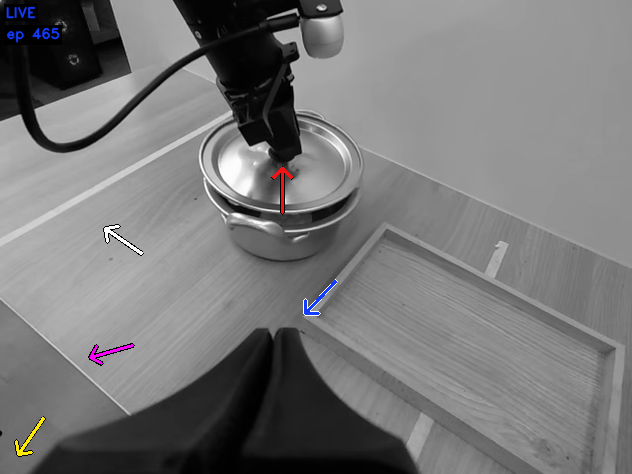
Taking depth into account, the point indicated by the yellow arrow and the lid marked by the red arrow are 92.7cm apart.
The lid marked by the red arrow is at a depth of 39.0cm.
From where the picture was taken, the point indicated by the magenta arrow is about 32.8cm away.
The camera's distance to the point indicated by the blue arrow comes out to 35.1cm.
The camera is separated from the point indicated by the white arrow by 43.0cm.
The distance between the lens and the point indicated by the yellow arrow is 82.9cm.
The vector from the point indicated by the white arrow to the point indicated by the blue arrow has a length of 25.4cm.
